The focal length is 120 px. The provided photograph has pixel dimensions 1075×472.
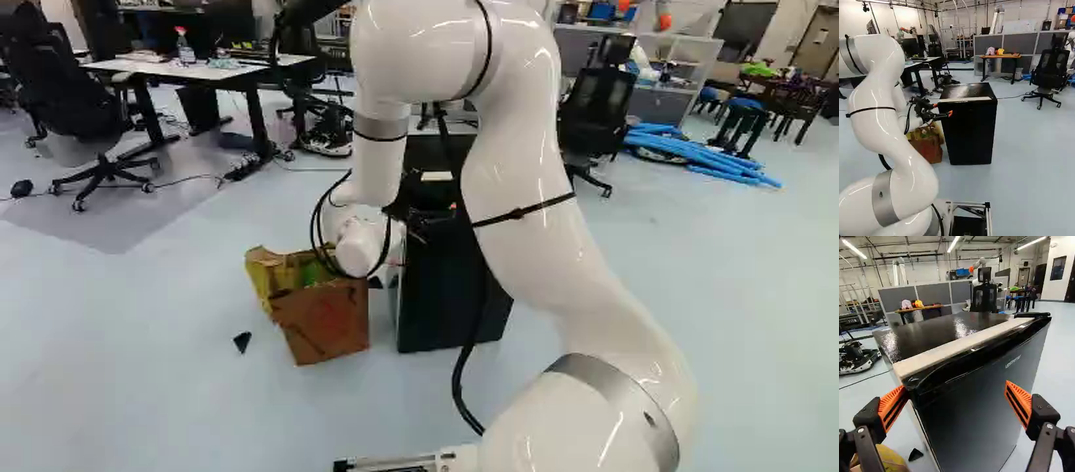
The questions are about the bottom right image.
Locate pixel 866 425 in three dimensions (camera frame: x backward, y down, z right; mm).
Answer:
(-100, 63, -80)

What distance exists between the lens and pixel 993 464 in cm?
46.4

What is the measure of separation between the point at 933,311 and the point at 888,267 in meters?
4.16

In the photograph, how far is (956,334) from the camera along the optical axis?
28.3 centimetres

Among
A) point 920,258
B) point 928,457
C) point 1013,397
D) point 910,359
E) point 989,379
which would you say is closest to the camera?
point 1013,397

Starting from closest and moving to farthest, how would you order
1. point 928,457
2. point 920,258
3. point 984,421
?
point 984,421
point 928,457
point 920,258

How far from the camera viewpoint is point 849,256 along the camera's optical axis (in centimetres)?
449.5

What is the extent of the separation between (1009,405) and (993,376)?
198 mm

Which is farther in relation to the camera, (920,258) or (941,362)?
(920,258)

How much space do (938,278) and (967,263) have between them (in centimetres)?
198.2

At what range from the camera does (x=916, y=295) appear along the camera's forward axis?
2590 millimetres

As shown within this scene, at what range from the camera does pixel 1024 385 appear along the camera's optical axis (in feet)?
1.29

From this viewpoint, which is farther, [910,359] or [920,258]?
[920,258]

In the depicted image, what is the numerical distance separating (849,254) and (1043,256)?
9.01m

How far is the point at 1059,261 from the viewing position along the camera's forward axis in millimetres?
5301

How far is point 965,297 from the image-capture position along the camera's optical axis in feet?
10.24

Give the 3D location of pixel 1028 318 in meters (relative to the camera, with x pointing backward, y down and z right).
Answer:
(-0.371, -0.112, 0.227)

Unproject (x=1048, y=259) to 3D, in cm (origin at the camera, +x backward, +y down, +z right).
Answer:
(-571.4, -461.9, 447.2)

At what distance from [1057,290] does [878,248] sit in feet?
26.54

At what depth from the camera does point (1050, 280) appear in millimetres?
5828

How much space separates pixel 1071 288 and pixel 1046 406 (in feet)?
24.95

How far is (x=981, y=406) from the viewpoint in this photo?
23.9 cm

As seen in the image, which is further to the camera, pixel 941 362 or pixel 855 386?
pixel 855 386
